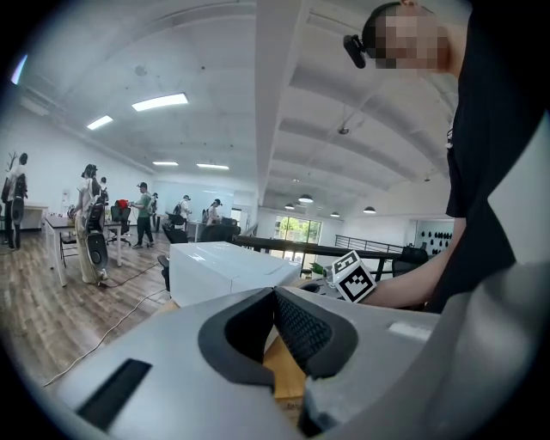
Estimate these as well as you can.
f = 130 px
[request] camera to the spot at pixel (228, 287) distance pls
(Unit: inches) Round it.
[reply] Roughly 11 inches.
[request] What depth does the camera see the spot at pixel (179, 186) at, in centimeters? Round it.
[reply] The camera is 432 centimeters from the spot at pixel (179, 186).
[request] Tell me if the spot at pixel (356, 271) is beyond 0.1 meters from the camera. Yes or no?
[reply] Yes.
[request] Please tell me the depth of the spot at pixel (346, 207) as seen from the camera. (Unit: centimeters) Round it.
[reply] About 546 centimeters from the camera.
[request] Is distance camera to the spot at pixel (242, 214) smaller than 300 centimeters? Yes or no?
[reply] No.
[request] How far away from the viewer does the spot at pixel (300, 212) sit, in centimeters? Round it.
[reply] 532 centimeters.
